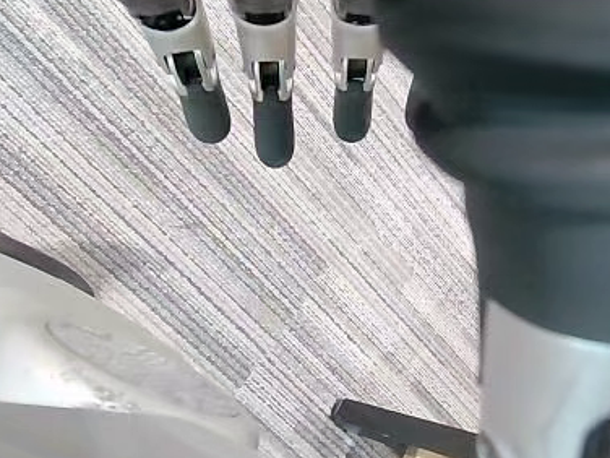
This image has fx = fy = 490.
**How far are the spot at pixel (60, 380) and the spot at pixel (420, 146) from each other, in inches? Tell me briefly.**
Going straight from the spot at pixel (60, 380) to the spot at pixel (420, 146) covers 4.0 in.

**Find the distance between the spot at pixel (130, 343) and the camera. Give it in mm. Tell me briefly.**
The camera is separated from the spot at pixel (130, 343) by 148 mm.

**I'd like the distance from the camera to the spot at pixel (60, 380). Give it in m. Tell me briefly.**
The estimated depth of the spot at pixel (60, 380) from the camera is 0.116 m.

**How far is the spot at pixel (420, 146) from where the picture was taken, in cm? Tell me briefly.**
From where the picture was taken, the spot at pixel (420, 146) is about 6.5 cm away.

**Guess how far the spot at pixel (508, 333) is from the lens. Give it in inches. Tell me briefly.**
The spot at pixel (508, 333) is at a depth of 2.5 in.

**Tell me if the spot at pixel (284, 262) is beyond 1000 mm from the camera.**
No

